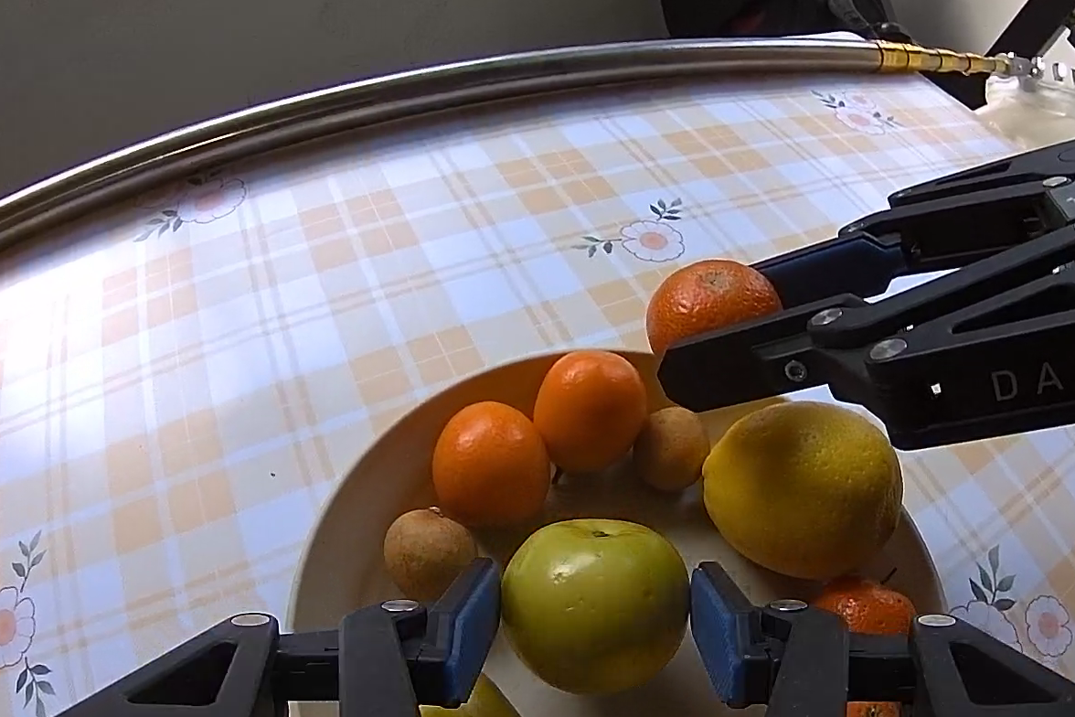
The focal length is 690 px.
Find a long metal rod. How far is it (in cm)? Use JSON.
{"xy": [113, 176], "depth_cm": 28.3}
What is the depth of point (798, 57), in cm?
45.8
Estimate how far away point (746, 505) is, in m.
0.190
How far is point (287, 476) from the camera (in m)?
0.221
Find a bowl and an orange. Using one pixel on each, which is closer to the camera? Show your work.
Bowl: pixel (342, 572), depth ≈ 18.3 cm
Orange: pixel (591, 408), depth ≈ 21.1 cm
Depths: 18.3 < 21.1
Answer: bowl
